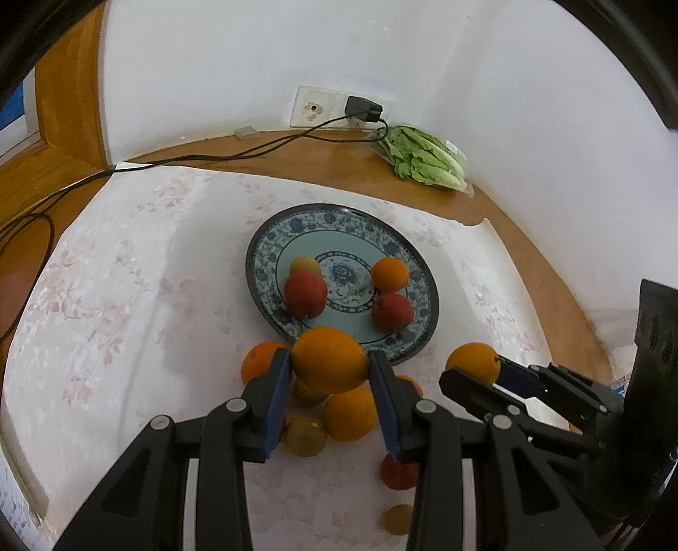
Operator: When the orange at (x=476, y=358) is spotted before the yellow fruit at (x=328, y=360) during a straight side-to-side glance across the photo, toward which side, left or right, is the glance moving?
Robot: left
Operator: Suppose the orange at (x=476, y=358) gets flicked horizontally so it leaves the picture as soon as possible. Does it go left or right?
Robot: right
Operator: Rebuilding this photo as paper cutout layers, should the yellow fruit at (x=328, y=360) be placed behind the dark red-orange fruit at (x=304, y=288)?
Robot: no
